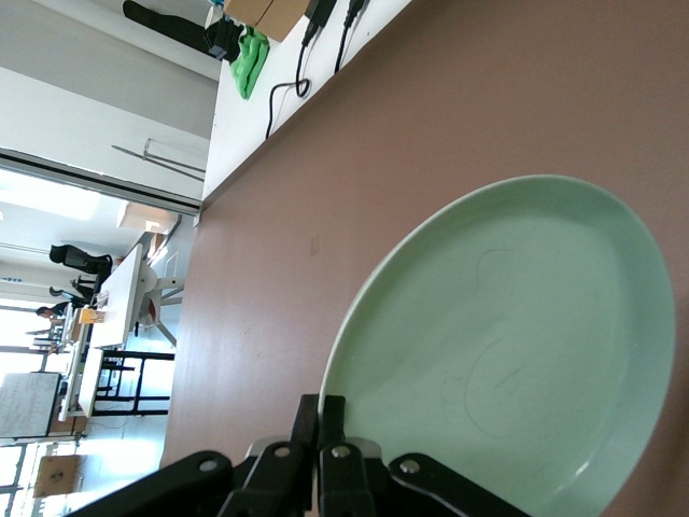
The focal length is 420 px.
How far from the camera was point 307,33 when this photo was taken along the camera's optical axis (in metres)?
0.75

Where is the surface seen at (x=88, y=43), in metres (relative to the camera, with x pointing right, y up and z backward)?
(-1.254, 1.063, -2.002)

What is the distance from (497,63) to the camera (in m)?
0.39

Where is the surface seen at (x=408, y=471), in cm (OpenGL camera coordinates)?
(1.6, -5.3, -10.7)

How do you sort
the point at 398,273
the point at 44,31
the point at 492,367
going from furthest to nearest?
the point at 44,31, the point at 492,367, the point at 398,273

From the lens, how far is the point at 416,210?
1.451ft

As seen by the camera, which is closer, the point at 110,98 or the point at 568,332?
the point at 568,332

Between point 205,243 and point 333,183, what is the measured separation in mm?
594

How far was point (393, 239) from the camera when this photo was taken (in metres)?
0.46

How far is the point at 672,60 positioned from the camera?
269 millimetres

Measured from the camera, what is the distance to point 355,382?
159mm

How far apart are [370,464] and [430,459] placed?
0.02 m

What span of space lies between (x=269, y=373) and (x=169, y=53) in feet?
7.10

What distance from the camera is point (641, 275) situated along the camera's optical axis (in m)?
0.17

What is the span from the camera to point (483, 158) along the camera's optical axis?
14.97 inches

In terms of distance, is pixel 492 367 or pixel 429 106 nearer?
pixel 492 367

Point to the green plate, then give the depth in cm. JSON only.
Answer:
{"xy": [506, 355], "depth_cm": 17.5}

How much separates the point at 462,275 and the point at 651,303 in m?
0.09
